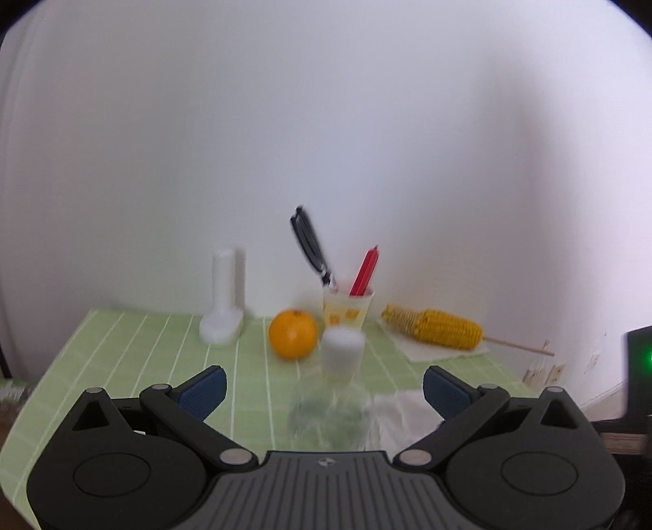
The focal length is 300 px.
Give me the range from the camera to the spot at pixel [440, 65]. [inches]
The depth is 14.2 inches.

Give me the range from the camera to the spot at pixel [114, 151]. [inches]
The depth is 12.6 inches.

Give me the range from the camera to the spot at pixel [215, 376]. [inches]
The depth is 4.8 inches.

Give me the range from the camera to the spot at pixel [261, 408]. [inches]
The depth is 11.3 inches.

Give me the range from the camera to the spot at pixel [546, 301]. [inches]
The depth is 23.7 inches.

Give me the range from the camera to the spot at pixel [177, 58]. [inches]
The depth is 11.4 inches.

